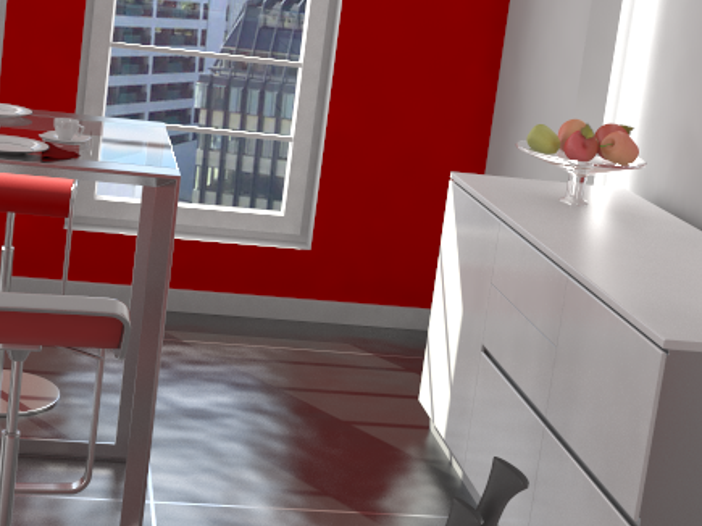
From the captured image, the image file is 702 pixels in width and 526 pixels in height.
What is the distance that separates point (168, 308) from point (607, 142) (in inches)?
88.3

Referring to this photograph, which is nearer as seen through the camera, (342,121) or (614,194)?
(614,194)

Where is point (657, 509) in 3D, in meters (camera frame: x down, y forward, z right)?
(0.51, 3.06, 0.64)

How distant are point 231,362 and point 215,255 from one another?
0.67 metres

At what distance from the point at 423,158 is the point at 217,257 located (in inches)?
36.9

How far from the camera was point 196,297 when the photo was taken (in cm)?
584

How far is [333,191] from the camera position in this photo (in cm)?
584

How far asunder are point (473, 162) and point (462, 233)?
148 centimetres

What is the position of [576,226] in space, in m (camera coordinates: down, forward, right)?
(-0.10, 4.03, 0.63)

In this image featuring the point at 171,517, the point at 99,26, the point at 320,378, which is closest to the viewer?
the point at 171,517

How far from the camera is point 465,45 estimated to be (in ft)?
19.0

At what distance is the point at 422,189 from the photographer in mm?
5911

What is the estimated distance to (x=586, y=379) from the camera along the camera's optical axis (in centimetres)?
337

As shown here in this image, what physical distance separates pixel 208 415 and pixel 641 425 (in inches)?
78.7

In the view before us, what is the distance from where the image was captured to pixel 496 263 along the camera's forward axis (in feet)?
13.5

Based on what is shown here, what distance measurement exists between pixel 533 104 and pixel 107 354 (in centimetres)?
183

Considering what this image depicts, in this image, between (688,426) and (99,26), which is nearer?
(688,426)

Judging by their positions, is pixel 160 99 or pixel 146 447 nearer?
pixel 146 447

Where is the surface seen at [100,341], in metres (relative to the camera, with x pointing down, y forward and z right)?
(0.16, 2.87, -0.50)

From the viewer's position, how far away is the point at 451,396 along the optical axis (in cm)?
447

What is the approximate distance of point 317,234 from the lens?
588cm

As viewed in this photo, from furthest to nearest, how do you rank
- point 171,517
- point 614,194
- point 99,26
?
point 99,26, point 614,194, point 171,517

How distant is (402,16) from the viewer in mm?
5712
